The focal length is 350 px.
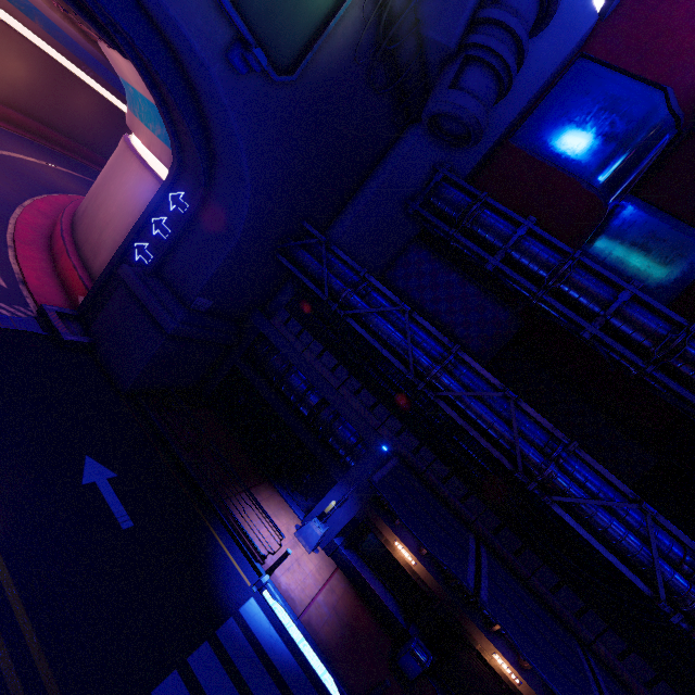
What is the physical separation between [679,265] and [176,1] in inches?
1136

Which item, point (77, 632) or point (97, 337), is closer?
point (77, 632)

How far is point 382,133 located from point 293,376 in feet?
40.5

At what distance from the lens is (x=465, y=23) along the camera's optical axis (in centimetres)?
1270

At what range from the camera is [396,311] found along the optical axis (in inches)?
606

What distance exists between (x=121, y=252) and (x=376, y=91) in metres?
13.2

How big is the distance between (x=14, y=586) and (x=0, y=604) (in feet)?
1.30

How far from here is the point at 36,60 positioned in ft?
109

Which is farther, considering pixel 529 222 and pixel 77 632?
pixel 529 222

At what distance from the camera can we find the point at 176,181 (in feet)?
51.8

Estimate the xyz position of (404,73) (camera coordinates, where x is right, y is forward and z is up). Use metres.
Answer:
(2.28, 13.89, 10.96)

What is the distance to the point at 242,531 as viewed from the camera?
13.4 m

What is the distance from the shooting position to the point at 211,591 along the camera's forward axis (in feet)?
35.7

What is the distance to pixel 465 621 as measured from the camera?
1334 cm

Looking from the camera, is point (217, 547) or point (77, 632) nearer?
point (77, 632)

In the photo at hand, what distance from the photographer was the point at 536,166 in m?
18.1

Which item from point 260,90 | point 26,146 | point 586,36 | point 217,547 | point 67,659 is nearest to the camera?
point 67,659

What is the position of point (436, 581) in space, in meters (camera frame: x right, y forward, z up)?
(3.53, 13.84, -9.32)

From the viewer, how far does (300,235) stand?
1698cm

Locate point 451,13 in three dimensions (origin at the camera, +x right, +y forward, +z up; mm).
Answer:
(3817, 12789, 12289)

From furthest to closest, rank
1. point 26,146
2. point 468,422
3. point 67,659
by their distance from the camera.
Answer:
point 26,146, point 468,422, point 67,659

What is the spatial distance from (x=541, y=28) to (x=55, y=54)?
148ft

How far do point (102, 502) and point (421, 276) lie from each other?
16.6 metres
